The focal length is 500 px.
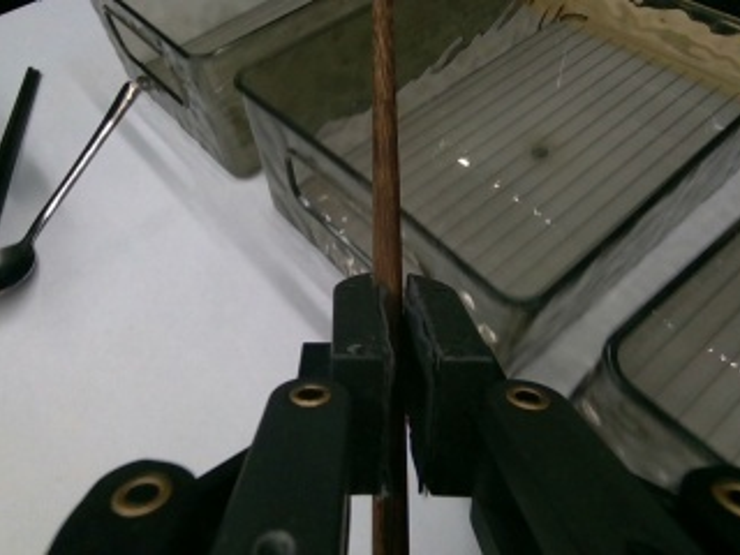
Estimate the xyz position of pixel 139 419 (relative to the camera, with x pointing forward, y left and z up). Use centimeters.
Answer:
(20.4, 9.6, -5.9)

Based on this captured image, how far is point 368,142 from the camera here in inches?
11.37

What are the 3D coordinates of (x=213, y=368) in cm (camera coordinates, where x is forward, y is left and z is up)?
(21.5, 6.8, -4.0)

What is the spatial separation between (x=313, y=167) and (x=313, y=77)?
2.68 inches

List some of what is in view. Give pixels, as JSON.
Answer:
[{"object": "brown chopstick", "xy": [382, 139]}]

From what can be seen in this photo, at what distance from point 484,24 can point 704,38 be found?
125mm

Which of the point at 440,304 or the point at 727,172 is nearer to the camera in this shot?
the point at 440,304

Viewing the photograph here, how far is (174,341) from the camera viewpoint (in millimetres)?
224

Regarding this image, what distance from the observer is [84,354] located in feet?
0.727

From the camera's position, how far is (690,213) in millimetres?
240

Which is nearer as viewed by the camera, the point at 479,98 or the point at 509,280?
the point at 509,280

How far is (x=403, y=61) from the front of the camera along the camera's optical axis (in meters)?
0.272

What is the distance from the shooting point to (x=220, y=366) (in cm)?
21.6

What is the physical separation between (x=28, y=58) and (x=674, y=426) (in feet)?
1.491

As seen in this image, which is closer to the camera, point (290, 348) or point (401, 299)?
point (401, 299)

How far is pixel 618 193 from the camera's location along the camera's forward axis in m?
0.258

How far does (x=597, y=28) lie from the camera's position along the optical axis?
1.108 feet

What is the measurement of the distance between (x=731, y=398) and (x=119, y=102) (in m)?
0.366
